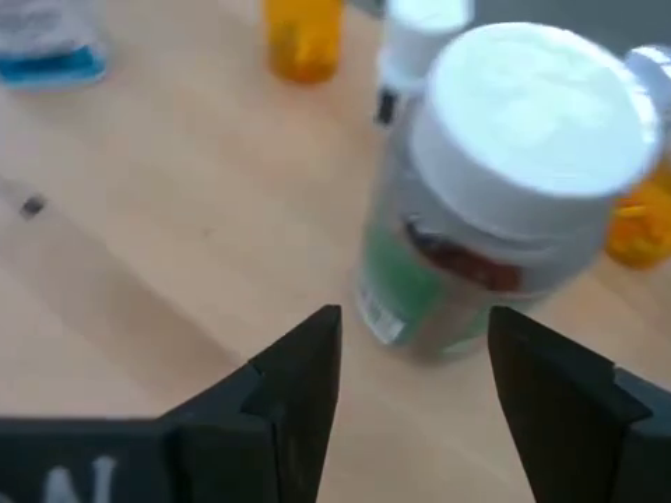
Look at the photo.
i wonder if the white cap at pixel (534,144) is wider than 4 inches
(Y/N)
N

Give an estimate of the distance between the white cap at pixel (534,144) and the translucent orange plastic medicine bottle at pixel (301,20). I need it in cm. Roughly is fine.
About 17 centimeters.

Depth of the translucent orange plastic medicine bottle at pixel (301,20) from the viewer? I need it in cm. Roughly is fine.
Around 21 centimeters.

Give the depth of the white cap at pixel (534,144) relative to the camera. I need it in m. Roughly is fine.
Close to 0.09 meters.

